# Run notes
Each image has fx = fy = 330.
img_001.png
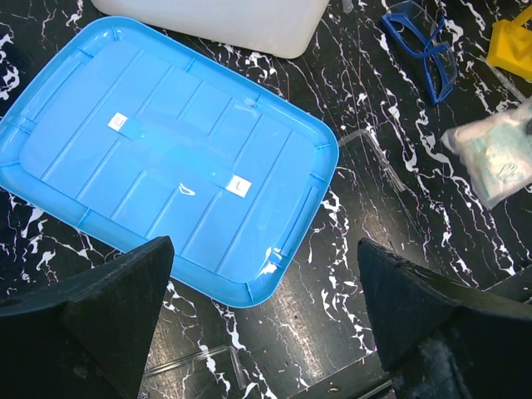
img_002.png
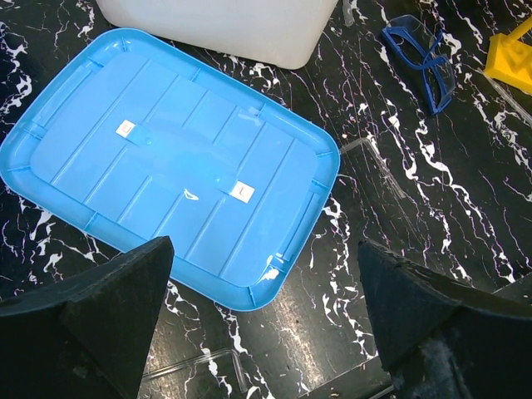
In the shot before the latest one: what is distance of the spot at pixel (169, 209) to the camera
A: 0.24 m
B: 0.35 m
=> B
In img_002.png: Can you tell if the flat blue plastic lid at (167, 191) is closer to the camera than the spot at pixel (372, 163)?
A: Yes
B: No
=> A
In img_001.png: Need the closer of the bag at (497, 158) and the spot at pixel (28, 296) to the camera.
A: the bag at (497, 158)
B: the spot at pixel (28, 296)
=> B
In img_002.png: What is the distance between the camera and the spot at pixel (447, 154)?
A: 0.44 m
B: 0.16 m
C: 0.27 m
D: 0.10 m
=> A
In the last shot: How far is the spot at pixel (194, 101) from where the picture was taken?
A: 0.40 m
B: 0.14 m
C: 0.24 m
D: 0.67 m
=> A
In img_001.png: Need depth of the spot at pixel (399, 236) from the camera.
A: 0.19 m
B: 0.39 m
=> B
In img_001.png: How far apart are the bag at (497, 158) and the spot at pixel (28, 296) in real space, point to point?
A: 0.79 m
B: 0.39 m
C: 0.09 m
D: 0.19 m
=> B
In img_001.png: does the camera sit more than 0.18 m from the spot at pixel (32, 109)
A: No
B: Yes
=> B
